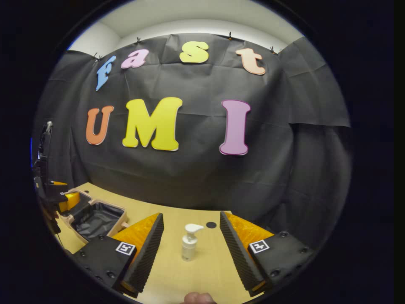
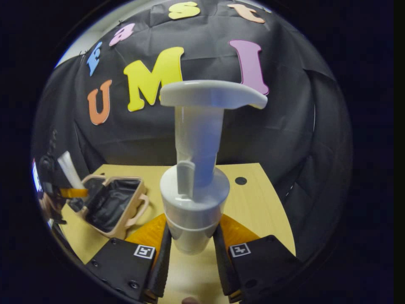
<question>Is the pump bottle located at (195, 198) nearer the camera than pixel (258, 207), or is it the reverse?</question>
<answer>pump bottle located at (195, 198)</answer>
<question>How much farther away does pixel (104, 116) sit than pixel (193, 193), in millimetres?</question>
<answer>605</answer>
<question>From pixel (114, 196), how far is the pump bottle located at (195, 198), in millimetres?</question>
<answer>586</answer>
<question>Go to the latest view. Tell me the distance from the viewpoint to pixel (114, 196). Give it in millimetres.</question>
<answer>466</answer>
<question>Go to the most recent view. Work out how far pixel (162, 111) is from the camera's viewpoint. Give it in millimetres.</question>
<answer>609</answer>
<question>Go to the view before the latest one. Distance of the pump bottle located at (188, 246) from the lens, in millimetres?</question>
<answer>314</answer>
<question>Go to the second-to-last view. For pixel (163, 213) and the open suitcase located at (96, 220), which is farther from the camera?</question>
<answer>pixel (163, 213)</answer>
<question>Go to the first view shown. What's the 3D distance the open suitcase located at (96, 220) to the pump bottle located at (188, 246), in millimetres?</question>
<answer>480</answer>
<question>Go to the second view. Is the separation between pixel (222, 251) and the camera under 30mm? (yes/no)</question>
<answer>No.</answer>
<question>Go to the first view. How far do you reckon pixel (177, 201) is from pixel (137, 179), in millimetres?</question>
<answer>298</answer>
